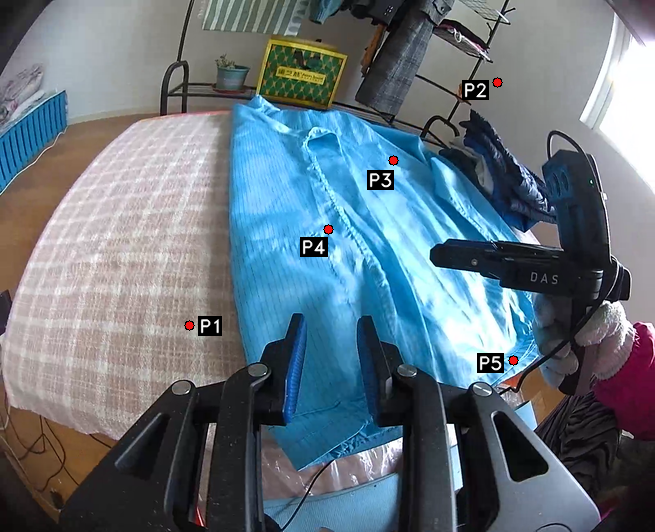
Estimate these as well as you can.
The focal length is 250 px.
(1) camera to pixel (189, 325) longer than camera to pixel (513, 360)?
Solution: No
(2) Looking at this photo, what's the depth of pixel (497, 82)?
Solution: Roughly 107.1 centimetres from the viewpoint.
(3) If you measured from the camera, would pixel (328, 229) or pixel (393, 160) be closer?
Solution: Pixel (328, 229), by the look of it.
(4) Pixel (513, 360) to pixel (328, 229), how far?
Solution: About 29.6 centimetres, straight-line.
